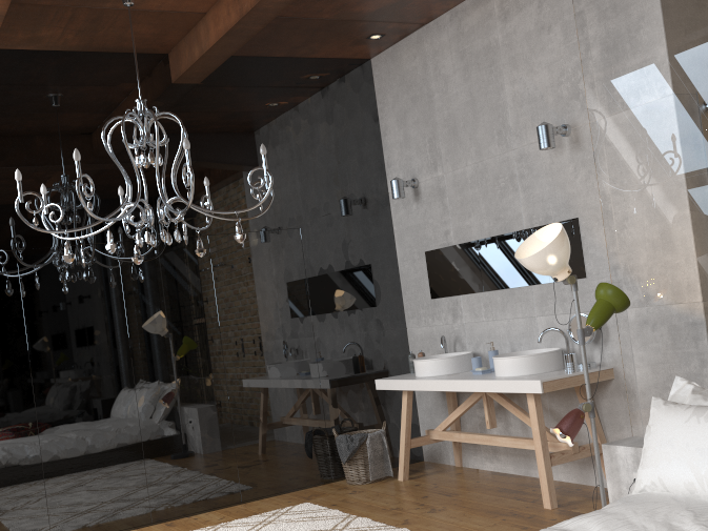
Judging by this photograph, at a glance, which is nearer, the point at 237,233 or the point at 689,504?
the point at 689,504

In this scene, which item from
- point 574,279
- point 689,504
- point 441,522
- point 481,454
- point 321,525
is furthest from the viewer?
point 481,454

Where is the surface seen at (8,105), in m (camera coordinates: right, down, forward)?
(-2.31, -1.07, 6.48)

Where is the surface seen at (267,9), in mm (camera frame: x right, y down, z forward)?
(-508, -1518, 5625)

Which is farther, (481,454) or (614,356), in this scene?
(481,454)

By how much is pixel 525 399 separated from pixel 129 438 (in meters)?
2.76

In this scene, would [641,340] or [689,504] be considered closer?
[689,504]

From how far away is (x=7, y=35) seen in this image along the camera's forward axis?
624 centimetres

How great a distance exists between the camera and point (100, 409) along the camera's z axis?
21.4ft

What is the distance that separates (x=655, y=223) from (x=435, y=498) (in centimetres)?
267

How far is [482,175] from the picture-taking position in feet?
21.5

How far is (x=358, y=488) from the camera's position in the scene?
6868mm

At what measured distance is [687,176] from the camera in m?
4.10

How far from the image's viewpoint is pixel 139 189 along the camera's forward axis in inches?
215

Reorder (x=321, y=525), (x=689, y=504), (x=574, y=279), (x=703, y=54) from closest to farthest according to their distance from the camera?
(x=689, y=504) < (x=703, y=54) < (x=574, y=279) < (x=321, y=525)

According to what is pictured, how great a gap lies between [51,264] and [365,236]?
2427 millimetres

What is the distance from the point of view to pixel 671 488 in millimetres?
3487

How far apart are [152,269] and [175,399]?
0.94 m

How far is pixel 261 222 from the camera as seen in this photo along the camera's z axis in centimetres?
721

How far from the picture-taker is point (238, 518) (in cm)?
640

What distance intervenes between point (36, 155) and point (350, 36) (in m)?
2.42

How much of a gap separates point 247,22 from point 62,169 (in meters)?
1.77

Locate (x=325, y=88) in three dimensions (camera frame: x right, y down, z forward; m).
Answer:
(-0.22, -1.42, 7.58)
